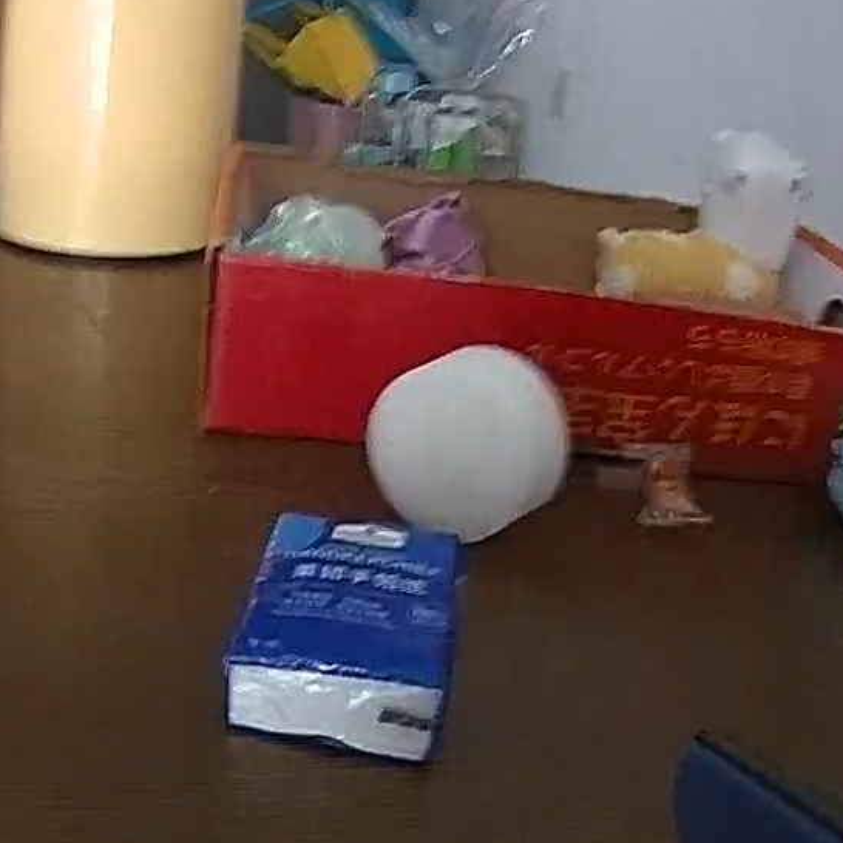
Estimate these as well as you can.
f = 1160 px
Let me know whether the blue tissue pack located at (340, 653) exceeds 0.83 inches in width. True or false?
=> true
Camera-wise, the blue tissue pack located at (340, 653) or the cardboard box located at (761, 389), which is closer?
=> The blue tissue pack is in front.
